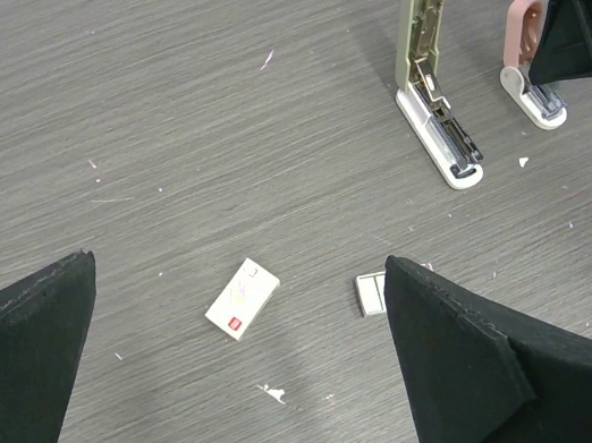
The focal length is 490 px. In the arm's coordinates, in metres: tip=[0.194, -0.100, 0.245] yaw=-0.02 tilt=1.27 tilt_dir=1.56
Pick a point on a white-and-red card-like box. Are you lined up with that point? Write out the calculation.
White-and-red card-like box: pixel (248, 291)
Spot straight below the gripper: (258, 348)
Offset right in the image ≈ -0.006 m
Offset up in the image ≈ 0.040 m
Image right, in the arm's axes = (cos(yaw), sin(yaw)) = (cos(-0.02), sin(-0.02)) = (1.000, -0.020)
Image up, in the arm's axes = (-sin(yaw), cos(yaw)) = (0.020, 1.000)
Move = offset right × image right + offset up × image up = -0.006 × (1.000, -0.020) + 0.040 × (0.020, 1.000) = (-0.005, 0.040) m
Target = tip + move = (0.194, -0.100) + (-0.005, 0.040) = (0.189, -0.060) m
Distance to move = √((-0.005)² + 0.040²) = 0.040 m
Lined up (within 0.02 m)? 0.040 ≥ 0.02, so no
